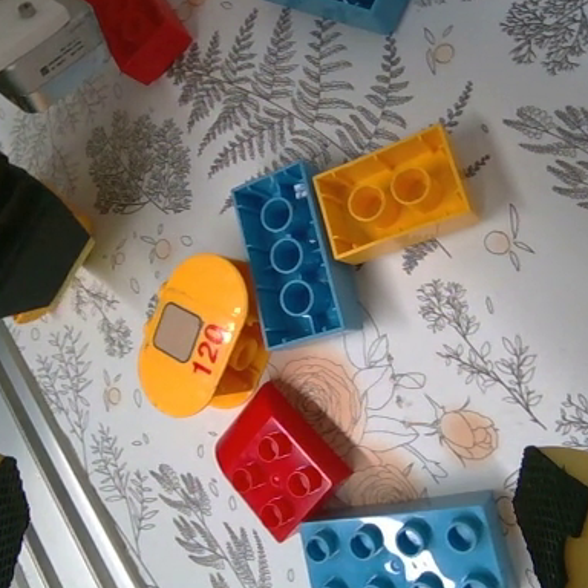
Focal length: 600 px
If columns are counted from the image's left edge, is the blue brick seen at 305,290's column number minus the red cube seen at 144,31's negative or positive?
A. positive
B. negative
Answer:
A
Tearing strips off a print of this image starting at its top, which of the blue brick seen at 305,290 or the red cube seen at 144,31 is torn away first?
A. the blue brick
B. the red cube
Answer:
B
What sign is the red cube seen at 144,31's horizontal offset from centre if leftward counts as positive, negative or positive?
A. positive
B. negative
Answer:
A
